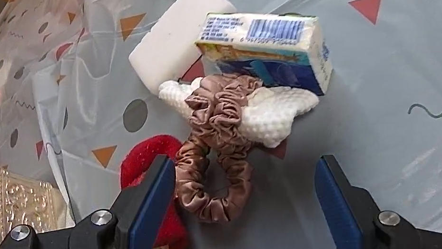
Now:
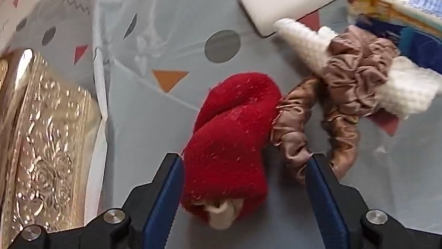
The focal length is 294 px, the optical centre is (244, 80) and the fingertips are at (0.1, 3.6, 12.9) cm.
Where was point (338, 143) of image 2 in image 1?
[231, 181]
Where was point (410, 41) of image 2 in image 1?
[266, 70]
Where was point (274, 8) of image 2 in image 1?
[159, 72]
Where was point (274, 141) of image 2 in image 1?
[176, 193]
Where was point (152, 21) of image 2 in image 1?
[80, 108]
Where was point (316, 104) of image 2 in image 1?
[211, 148]
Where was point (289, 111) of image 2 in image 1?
[181, 165]
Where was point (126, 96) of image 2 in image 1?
[78, 178]
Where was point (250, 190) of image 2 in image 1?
[167, 237]
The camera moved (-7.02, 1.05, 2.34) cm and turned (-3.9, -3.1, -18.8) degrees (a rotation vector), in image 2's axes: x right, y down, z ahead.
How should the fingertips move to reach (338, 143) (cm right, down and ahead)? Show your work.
In image 1: (231, 181)
Lens distortion: small
With the camera's turn undone = (231, 181) rotated by (3.9, 3.1, 18.8) degrees = (219, 152)
Shift in x = 219 - 338 = -119 px
Pixels from centre = 219 - 244 = -25 px
Depth = (focal length · move right - pixels from centre · move ahead) / shift = (294 · (-7.02) - (-25) · 2.34) / (-119) = (-2063.88 - (-58.5)) / (-119) = -2005.38 / (-119) = 16.9 cm
Right of the camera ≈ 5.7 cm
Down from the camera ≈ 3.8 cm
Offset = (right, down, depth) - fingertips = (5.7, 3.8, 16.9) - (0.1, 3.6, 12.9) = (5.6, 0.2, 4.0) cm
Between the fingers? no
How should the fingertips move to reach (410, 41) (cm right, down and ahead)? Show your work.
In image 1: (266, 70)
Lens distortion: too large to triangulate
Depth by eye ≈ 14.8 cm
Right of the camera ≈ 9.6 cm
Down from the camera ≈ -2.3 cm
Offset = (right, down, depth) - fingertips = (9.6, -2.3, 14.8) - (0.1, 3.6, 12.9) = (9.5, -5.9, 1.9) cm
Between the fingers? no
